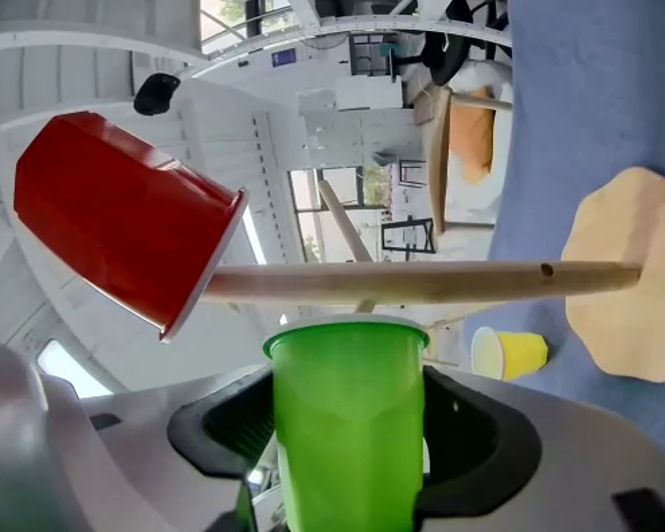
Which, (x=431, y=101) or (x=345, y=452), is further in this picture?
(x=431, y=101)

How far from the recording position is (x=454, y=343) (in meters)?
1.830

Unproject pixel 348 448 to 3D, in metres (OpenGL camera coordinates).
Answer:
(0.005, -0.072, -0.063)

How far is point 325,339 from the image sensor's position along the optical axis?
0.255ft

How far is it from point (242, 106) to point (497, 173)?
11.848ft

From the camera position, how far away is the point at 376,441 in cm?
6.4

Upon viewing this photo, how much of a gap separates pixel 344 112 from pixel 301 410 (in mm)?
3632

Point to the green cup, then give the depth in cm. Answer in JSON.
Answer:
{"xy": [347, 445], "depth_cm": 6.4}

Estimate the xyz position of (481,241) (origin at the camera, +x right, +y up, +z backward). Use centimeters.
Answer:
(124.5, 21.5, -145.1)

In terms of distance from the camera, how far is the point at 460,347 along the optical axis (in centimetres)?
169.0

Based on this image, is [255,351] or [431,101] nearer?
[431,101]

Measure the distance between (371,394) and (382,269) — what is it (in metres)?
0.052

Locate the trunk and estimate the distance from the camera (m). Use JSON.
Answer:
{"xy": [441, 278], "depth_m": 0.081}

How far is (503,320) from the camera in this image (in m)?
0.250

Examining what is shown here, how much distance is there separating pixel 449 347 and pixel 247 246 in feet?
10.704

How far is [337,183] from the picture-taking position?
400.4 cm

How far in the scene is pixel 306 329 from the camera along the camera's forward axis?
81 mm

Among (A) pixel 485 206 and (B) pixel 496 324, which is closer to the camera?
(B) pixel 496 324

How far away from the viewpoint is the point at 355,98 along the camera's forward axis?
256.6 centimetres
